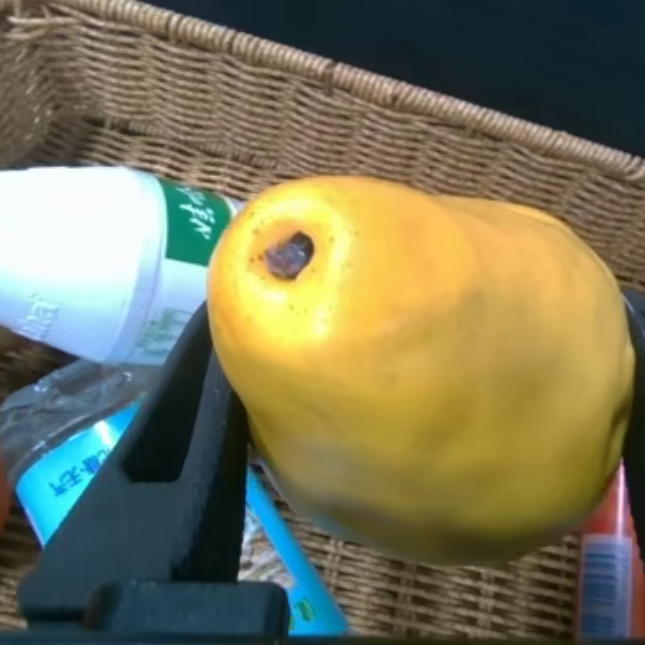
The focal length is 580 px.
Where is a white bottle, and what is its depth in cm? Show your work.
Location: (63, 249)
Edge pixels: (2, 325), (44, 167)
Apparent span = √((44 − 2)² + (325 − 167)²) = 163 px
True span ≈ 3.7 cm
Depth = focal length × true span ÷ apparent span = 580 × 3.7 ÷ 163 = 13.2 cm
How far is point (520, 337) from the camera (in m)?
0.082
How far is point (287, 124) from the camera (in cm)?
25.7
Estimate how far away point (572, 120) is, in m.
0.340
